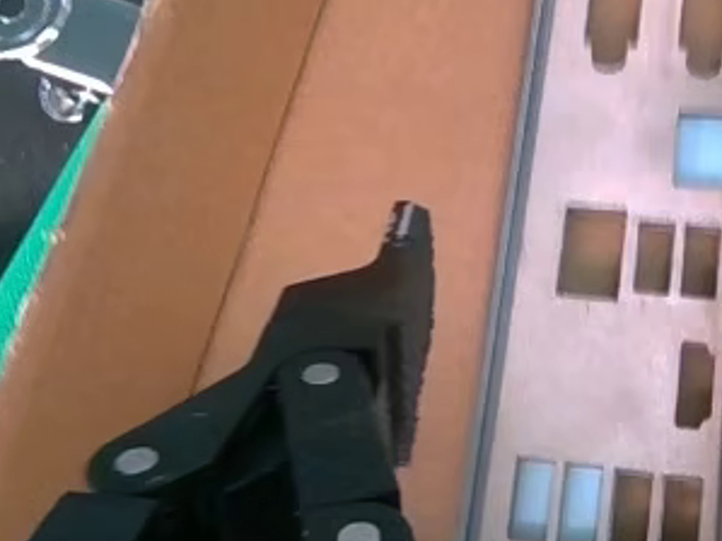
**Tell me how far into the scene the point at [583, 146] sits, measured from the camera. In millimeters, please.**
~230 mm

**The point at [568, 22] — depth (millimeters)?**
~241 mm

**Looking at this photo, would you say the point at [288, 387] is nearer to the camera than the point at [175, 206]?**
yes

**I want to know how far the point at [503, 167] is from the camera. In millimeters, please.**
~234 mm

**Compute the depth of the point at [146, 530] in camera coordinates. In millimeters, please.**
~104 mm

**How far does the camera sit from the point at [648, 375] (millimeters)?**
~210 mm

